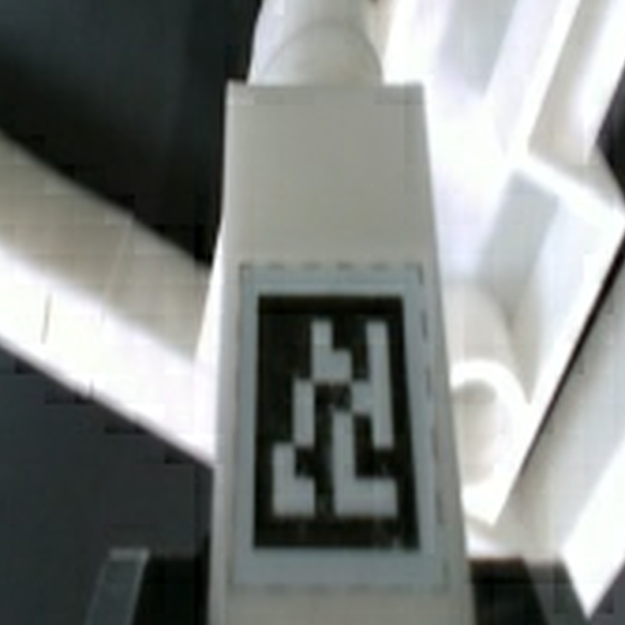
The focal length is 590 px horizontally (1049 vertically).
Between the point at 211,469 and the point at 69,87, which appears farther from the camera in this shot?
the point at 211,469

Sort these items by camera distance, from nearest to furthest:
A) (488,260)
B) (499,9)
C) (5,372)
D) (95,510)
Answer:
1. (499,9)
2. (488,260)
3. (5,372)
4. (95,510)

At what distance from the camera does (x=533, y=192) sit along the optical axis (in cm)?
18.6

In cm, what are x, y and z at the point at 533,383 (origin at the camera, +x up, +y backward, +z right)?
(-1.2, -18.0, 6.6)

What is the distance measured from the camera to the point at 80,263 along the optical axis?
0.18 meters

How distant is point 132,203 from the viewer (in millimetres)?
194

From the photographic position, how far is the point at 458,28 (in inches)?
6.74

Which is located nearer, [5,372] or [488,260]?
[488,260]

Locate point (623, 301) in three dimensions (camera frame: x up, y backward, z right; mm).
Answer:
(2, -193, 99)

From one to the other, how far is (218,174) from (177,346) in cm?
3.5

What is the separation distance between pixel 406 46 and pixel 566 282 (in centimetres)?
6.0

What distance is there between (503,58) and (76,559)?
200mm

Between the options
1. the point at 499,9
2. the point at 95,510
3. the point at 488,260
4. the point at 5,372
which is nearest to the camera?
the point at 499,9

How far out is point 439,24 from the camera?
171 mm

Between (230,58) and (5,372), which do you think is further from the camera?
(5,372)

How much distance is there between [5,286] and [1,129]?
3.5 centimetres

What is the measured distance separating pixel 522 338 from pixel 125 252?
5.04 inches

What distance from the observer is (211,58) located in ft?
0.58

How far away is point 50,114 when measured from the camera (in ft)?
0.61

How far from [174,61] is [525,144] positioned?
0.10 m

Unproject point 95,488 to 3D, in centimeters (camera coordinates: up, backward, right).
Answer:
(-4.0, -23.6, -8.7)

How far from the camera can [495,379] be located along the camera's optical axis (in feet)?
0.58

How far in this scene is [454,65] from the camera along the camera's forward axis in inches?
6.86
